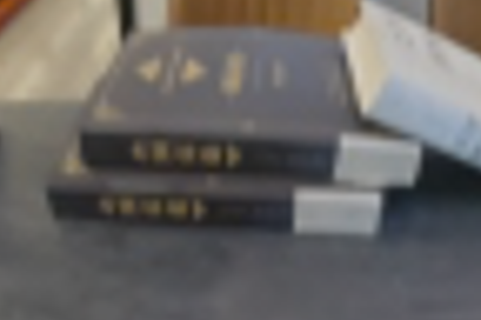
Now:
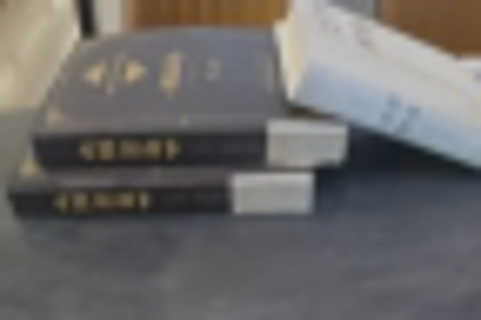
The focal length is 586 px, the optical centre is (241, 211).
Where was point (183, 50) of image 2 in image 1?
[245, 51]
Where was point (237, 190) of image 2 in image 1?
[298, 205]
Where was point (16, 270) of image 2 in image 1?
[52, 275]
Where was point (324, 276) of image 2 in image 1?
[390, 306]
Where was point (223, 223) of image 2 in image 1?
[283, 241]
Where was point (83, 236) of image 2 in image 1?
[128, 244]
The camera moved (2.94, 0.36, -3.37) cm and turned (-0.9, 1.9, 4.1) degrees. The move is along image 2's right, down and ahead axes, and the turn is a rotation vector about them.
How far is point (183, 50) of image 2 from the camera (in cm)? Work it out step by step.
Match in image 1: (245, 51)
Lens distortion: too large to triangulate
Estimated depth ≈ 50.7 cm
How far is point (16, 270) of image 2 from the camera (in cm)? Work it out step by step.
Match in image 1: (52, 275)
Lens distortion: too large to triangulate
Estimated depth ≈ 40.5 cm
